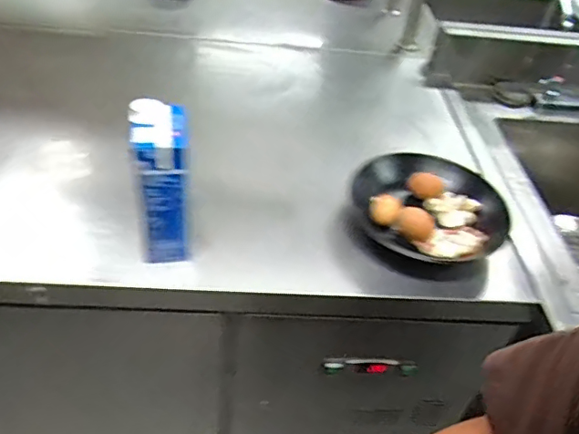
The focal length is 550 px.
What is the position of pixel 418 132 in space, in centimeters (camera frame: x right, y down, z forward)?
(25.3, -16.5, 107.6)

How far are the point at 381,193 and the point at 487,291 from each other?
0.211 meters

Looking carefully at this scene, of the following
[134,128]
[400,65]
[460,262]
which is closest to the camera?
[134,128]

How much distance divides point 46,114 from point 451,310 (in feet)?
2.704

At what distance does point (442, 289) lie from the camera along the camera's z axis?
74.8cm

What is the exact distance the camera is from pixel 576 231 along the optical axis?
122.5 cm

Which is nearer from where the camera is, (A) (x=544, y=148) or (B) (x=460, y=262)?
(B) (x=460, y=262)

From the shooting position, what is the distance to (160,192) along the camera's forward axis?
2.202 ft

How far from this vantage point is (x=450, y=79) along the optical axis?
1.274m

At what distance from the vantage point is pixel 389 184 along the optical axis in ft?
2.818

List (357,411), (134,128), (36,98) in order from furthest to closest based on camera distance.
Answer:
(36,98) → (357,411) → (134,128)

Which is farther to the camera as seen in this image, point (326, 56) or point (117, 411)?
point (326, 56)

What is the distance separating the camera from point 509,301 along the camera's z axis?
75.8 centimetres

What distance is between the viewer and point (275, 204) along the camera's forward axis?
870 millimetres

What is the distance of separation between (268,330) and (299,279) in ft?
0.311

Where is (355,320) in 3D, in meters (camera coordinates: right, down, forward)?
(0.093, 0.147, 0.780)

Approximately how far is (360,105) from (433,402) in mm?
589

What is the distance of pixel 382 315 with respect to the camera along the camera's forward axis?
76.9cm

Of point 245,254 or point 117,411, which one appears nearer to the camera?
point 245,254

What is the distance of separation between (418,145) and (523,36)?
365mm

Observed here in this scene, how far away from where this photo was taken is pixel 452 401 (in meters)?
0.937

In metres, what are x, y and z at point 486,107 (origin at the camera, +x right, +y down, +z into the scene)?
(0.424, -0.237, 1.186)

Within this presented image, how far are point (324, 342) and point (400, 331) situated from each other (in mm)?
116
